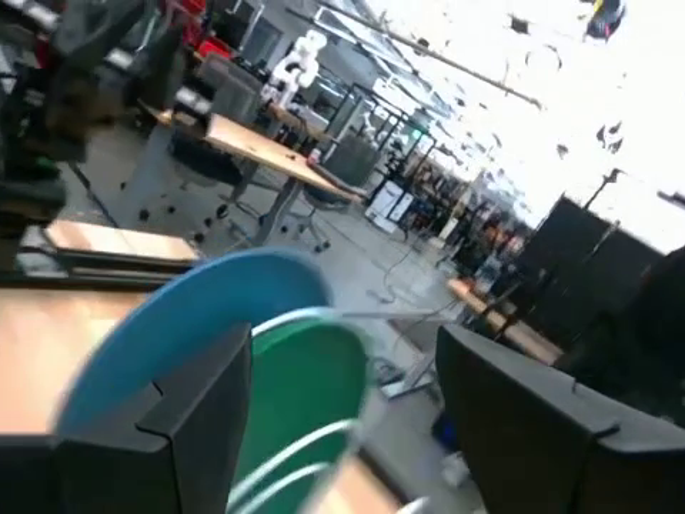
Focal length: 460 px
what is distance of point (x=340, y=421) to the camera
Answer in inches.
Maybe 14.7in.
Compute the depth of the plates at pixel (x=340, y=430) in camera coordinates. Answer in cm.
Estimated at 36.9cm.
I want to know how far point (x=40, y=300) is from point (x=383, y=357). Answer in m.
Approximately 2.717m.
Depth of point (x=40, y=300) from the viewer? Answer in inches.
20.4in or so.
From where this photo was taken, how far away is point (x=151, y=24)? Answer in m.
Around 0.344m.
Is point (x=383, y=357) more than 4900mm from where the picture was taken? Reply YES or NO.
NO
